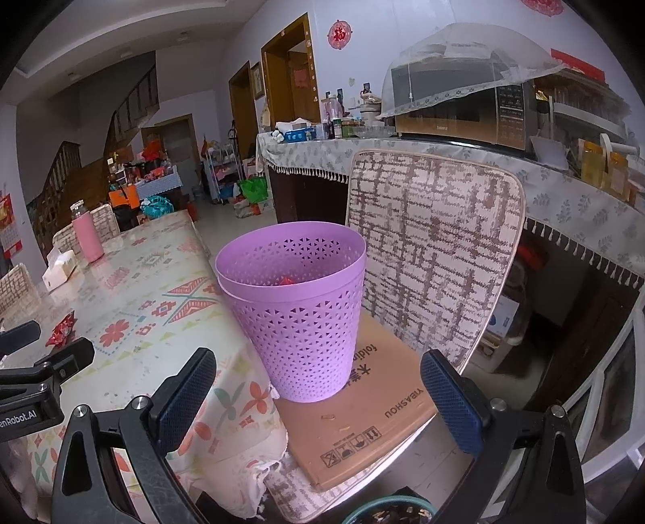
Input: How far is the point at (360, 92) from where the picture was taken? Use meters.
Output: approx. 1.311 m
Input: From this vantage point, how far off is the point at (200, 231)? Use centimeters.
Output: approx. 283.4 cm
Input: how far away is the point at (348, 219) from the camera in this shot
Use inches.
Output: approx. 24.2 in
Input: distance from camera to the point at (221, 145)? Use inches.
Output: approx. 141.2 in
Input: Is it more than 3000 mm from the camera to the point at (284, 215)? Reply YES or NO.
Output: NO
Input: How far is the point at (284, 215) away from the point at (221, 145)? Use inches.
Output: approx. 115.9 in
